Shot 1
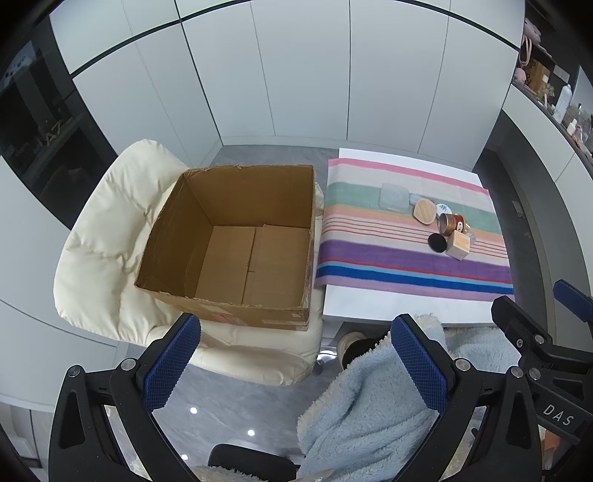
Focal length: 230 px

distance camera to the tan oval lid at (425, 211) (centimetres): 52.7
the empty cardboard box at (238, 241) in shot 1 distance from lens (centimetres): 59.8
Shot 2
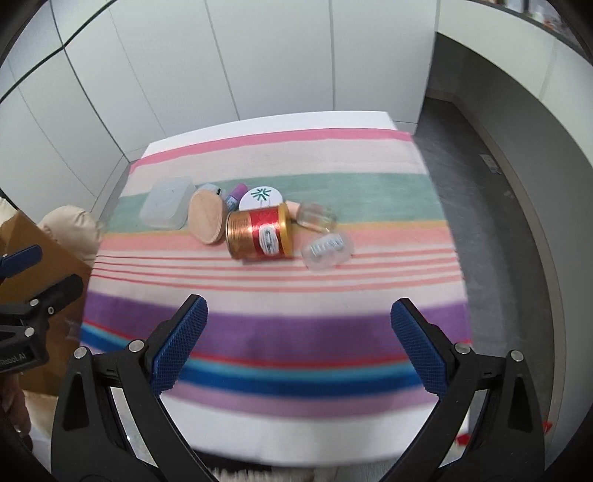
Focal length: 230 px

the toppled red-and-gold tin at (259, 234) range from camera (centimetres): 22.0
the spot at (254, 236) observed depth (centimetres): 22.0
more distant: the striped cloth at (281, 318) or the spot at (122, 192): spot at (122, 192)
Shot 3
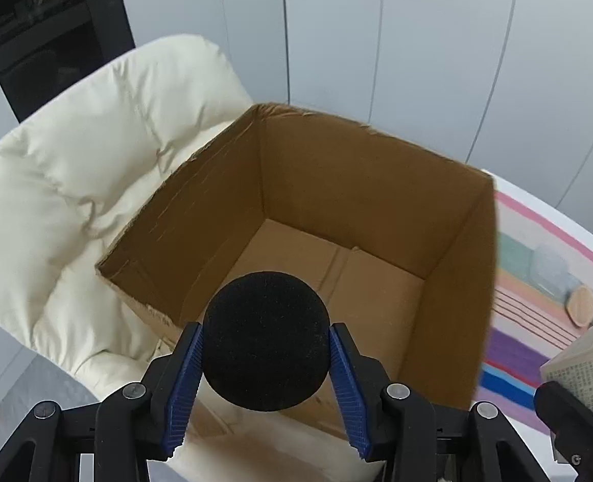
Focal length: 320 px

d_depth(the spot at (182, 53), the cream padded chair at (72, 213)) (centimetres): 8.2
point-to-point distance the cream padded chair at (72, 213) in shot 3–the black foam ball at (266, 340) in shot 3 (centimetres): 33.8
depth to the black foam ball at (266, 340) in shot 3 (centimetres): 10.8
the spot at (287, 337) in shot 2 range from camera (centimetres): 21.5
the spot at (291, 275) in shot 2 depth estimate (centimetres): 24.8
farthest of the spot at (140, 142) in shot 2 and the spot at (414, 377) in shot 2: spot at (140, 142) in shot 2
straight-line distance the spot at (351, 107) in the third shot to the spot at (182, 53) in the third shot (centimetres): 106.6
